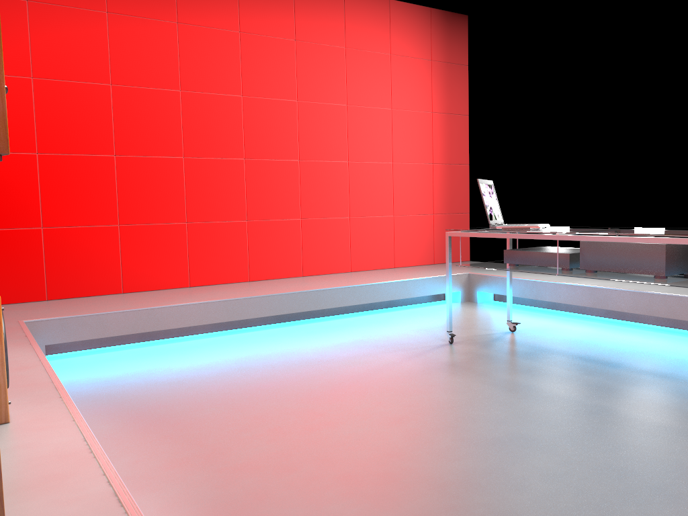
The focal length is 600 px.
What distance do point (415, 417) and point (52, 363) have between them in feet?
7.12

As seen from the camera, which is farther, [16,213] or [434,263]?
[434,263]

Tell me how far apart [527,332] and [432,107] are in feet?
9.26

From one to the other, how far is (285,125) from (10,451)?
3.88 m

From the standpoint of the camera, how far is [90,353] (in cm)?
359

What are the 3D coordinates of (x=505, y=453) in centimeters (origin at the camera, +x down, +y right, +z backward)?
(65, 54, -199)

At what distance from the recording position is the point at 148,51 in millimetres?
4364

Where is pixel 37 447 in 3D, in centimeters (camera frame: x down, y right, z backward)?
(48, -77, -149)

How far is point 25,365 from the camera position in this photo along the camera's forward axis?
7.64 ft

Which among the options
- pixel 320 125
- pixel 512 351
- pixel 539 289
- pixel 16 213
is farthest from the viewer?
pixel 320 125

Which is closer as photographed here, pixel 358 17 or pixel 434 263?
pixel 358 17

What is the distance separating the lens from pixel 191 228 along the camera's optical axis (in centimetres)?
461

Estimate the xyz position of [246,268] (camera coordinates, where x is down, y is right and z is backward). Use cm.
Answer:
(9, -80, -488)

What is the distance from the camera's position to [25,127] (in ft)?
13.0

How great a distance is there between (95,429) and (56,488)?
1.11 m

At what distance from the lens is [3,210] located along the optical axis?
3922 mm

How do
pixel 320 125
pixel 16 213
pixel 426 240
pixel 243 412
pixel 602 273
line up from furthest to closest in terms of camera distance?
pixel 426 240
pixel 320 125
pixel 16 213
pixel 602 273
pixel 243 412

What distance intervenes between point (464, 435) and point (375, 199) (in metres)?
3.58

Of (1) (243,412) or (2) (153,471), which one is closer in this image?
(2) (153,471)

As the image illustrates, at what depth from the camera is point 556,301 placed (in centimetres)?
439

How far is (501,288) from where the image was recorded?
4836mm

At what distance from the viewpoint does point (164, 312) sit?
12.3 ft

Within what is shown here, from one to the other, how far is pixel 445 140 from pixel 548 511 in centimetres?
476
